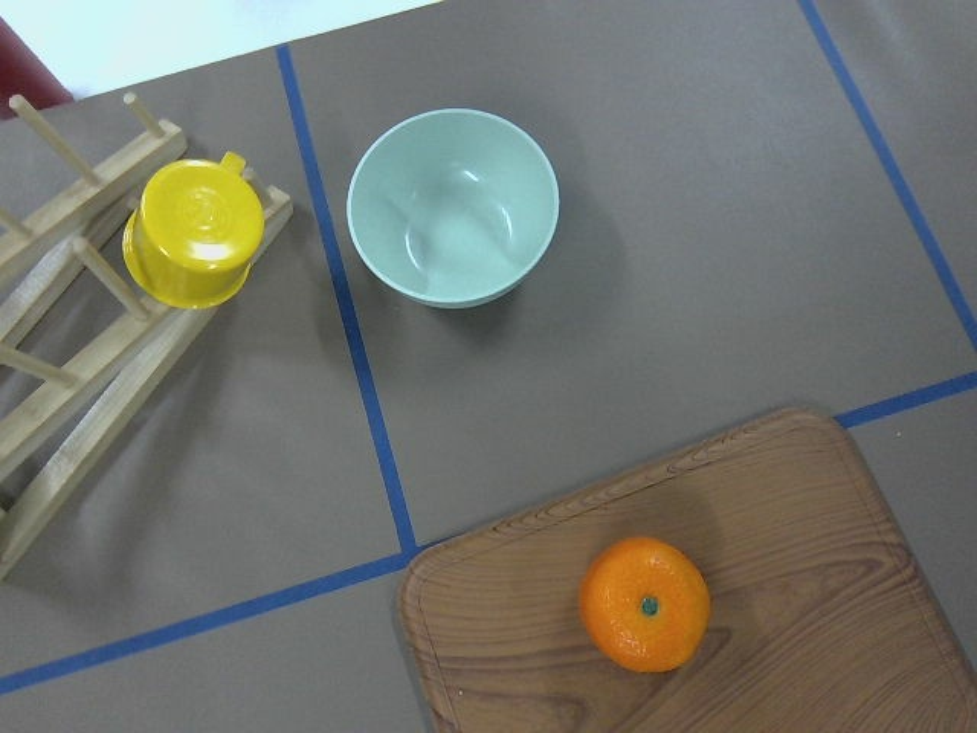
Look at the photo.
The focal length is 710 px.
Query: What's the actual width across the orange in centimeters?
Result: 6.7
